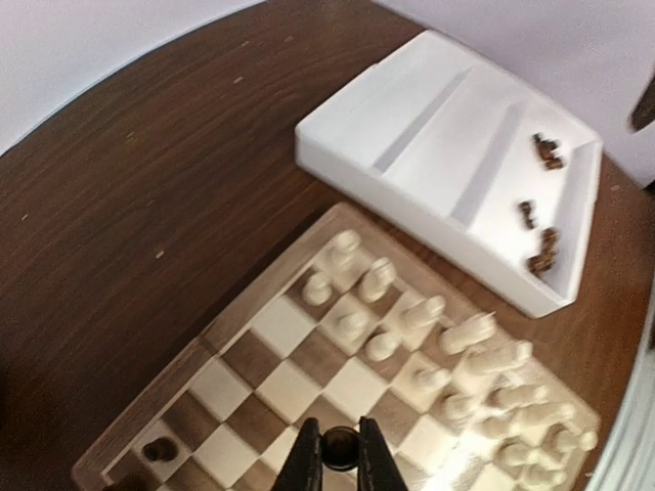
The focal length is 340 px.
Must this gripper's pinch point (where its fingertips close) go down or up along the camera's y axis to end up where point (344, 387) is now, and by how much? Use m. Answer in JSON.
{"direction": "down", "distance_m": 0.029}

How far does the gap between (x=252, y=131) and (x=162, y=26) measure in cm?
28.1

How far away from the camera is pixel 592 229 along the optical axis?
1.051 feet

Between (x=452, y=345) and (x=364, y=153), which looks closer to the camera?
(x=452, y=345)

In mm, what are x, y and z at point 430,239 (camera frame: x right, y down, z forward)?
(77, -13, 275)

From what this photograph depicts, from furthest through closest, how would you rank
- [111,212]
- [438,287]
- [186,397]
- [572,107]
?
1. [572,107]
2. [111,212]
3. [438,287]
4. [186,397]

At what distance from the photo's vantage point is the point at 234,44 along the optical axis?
15.20 inches

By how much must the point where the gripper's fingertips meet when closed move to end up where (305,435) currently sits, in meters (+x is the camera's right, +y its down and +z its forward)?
(-0.009, -0.006, -0.012)

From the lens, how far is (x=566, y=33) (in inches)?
14.37

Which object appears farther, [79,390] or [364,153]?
[364,153]

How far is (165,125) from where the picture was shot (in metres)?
0.313

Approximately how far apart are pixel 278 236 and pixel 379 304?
0.098 m

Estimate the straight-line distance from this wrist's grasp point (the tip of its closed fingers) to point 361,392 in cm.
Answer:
11.6

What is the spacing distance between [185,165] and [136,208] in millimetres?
61

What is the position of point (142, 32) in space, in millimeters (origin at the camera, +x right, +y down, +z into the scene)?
(-275, -317, 365)

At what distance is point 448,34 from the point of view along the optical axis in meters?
0.506

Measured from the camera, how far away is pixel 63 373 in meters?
0.201

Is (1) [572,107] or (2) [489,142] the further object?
(1) [572,107]

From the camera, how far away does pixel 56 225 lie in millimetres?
252

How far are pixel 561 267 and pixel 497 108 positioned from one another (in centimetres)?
22.5

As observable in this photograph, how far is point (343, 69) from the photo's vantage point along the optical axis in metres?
0.380

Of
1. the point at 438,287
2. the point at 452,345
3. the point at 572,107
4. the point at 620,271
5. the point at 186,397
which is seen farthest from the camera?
the point at 572,107

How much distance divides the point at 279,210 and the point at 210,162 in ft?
0.283

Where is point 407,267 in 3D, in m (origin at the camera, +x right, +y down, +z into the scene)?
(0.051, 0.009, 0.245)

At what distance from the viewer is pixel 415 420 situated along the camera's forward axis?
0.651 ft

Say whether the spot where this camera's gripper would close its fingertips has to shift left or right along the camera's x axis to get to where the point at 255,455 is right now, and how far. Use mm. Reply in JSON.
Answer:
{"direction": "left", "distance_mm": 50}

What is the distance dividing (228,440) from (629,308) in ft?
1.328
